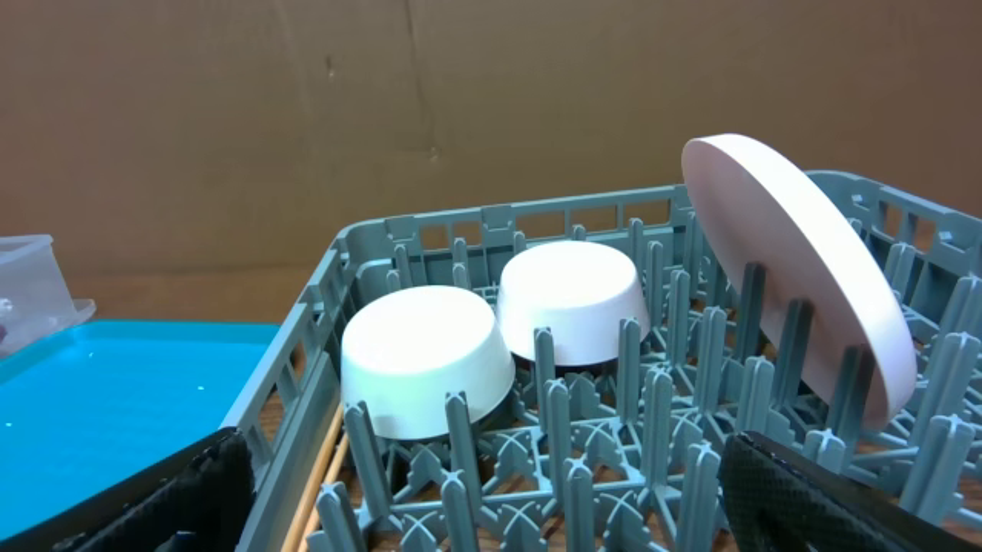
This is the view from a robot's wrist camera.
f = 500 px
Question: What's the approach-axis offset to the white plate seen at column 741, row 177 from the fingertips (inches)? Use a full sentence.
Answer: Moving straight along its axis, the tool tip reaches the level of the white plate seen at column 741, row 177 after 6.7 in.

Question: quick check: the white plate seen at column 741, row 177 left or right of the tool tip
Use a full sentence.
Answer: Measured against the claw, the white plate seen at column 741, row 177 lies right.

